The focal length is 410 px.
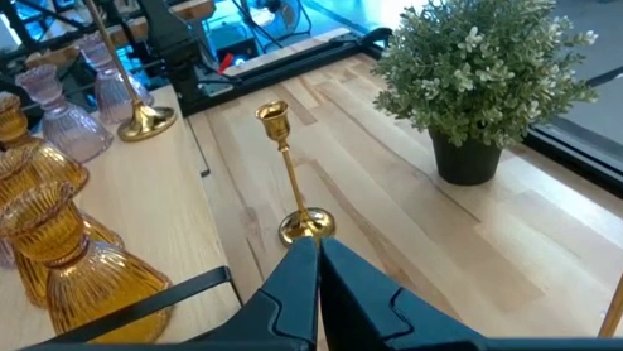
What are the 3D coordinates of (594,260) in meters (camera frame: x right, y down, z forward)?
(0.252, 0.076, 0.377)

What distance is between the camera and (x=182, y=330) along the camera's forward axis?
0.722ft

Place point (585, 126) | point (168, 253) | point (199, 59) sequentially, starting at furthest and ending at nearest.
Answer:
point (585, 126)
point (199, 59)
point (168, 253)

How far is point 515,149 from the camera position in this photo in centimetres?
52.3

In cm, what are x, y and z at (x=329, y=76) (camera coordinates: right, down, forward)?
(3.4, -19.4, 81.5)

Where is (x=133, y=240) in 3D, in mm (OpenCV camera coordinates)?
(-131, 48, 290)

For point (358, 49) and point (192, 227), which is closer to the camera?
point (192, 227)

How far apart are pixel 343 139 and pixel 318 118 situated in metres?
0.086

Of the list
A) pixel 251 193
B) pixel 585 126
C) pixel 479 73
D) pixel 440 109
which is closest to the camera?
pixel 479 73

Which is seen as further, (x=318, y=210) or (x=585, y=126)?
(x=585, y=126)

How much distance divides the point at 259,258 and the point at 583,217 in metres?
0.334

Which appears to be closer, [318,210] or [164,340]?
[164,340]

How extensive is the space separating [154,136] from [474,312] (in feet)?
1.139

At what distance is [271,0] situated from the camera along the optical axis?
3.556 m

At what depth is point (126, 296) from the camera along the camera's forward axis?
214 millimetres

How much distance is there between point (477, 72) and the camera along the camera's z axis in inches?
14.11

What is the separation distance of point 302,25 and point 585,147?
3524mm

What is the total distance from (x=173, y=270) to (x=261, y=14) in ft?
11.882

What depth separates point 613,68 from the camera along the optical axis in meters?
2.150

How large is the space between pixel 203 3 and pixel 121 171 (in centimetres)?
143.6

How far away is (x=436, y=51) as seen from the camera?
1.271 ft

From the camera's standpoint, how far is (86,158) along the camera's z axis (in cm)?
41.0

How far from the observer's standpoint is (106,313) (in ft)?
0.678
